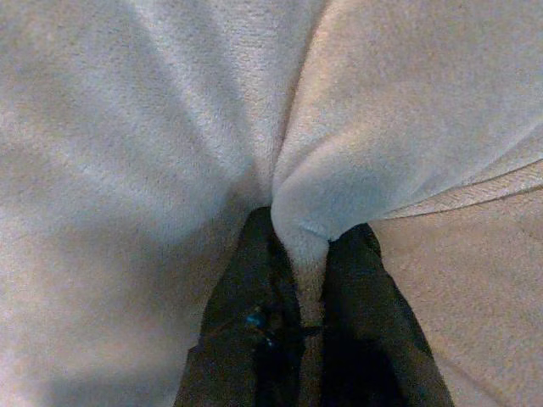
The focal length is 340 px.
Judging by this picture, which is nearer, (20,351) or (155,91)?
(155,91)

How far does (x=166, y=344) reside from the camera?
97mm

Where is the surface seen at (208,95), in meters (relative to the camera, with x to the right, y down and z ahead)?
(-0.012, -0.021, 0.068)

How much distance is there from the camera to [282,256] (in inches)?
2.72

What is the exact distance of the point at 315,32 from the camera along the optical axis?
0.061 m

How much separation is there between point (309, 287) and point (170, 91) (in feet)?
0.153

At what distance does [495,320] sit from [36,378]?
0.122 m

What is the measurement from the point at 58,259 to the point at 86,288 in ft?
0.034

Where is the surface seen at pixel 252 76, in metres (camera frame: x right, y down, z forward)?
(-0.003, -0.024, 0.066)

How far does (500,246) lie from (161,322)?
3.50 inches

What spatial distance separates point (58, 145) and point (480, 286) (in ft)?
0.317

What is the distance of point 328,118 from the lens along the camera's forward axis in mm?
63

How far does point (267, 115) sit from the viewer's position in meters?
0.071

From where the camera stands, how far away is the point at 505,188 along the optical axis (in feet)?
0.271

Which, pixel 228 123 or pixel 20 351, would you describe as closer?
pixel 228 123

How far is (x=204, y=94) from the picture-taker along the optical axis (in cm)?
6.8

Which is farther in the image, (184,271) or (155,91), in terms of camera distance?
(184,271)

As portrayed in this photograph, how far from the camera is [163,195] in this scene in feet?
0.255

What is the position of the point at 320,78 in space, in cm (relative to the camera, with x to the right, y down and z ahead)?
(0.9, -2.3, 6.3)

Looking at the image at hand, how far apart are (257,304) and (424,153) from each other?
0.040 m

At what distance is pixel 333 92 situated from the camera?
62 millimetres
